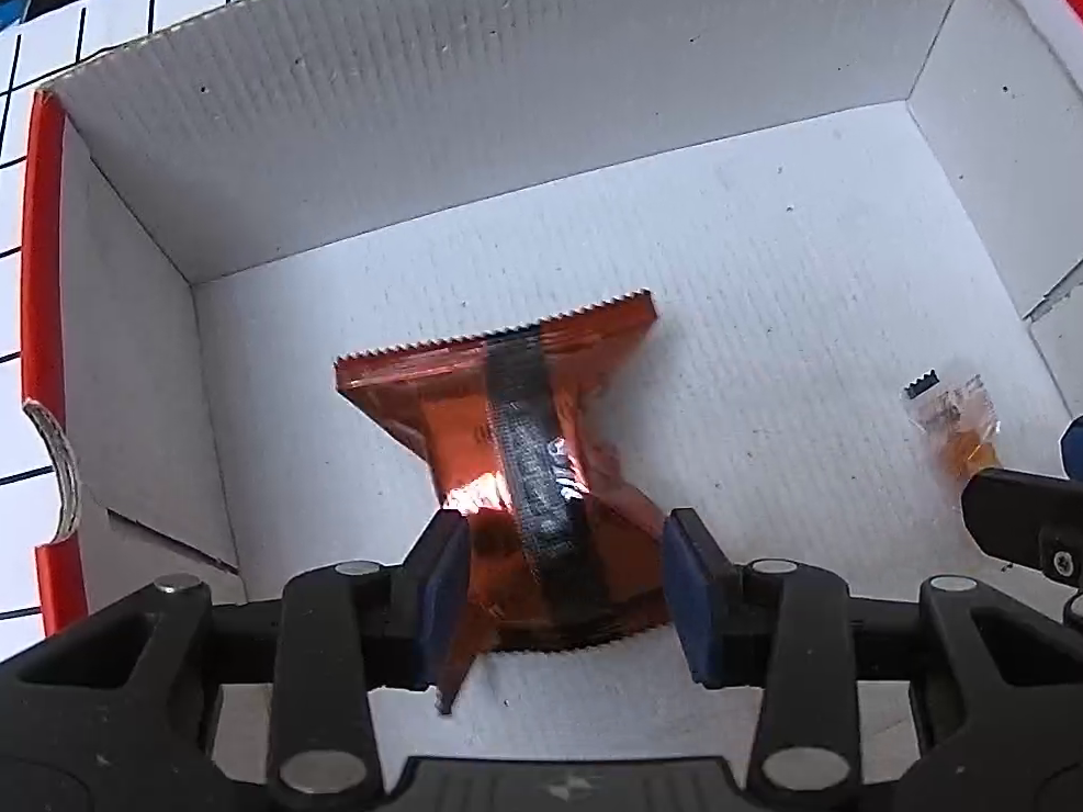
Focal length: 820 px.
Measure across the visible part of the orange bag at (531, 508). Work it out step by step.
Actual span: about 8.0 cm
Opposite edges: (493, 334), (562, 649)
Span in the image = sqrt((562 - 493)^2 + (649 - 334)^2) = 322 px
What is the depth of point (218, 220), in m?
0.234
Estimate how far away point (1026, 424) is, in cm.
24.0
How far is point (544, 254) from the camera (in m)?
0.265
